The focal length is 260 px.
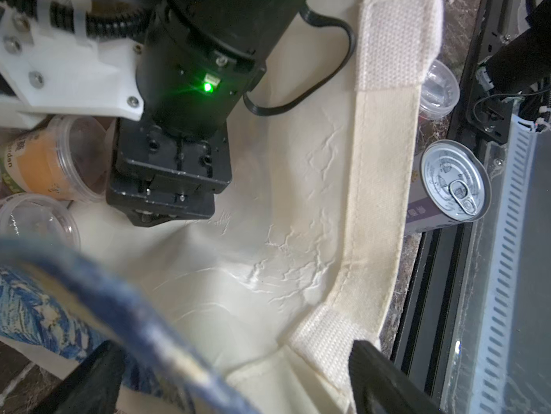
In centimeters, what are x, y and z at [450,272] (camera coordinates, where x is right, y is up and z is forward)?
(20.2, -7.2, 34.3)

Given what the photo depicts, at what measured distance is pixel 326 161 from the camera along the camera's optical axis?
16.7cm

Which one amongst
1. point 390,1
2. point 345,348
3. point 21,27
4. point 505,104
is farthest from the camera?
point 505,104

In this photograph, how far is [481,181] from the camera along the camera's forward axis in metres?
0.282

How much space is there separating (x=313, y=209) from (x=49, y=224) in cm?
19.3

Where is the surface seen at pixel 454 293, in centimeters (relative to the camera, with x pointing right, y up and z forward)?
(20.2, -9.3, 33.7)

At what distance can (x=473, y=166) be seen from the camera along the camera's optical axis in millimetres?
284

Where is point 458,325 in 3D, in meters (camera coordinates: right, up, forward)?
(0.198, -0.123, 0.324)

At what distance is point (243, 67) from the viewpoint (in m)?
0.114

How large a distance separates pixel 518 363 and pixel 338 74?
376mm

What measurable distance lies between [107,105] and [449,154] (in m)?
0.292

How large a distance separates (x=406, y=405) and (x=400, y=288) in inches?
10.56

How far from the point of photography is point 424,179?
25.6 cm

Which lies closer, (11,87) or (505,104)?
(11,87)

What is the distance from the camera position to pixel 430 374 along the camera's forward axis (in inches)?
11.88

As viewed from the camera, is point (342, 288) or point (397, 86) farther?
point (342, 288)

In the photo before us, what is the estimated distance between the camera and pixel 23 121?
0.116 meters

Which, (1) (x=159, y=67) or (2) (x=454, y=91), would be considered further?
(2) (x=454, y=91)

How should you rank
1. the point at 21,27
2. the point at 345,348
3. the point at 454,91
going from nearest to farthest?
the point at 21,27, the point at 345,348, the point at 454,91

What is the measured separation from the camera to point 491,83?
1.412 feet

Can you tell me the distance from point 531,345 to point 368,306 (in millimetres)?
314

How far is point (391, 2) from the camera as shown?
0.446 feet
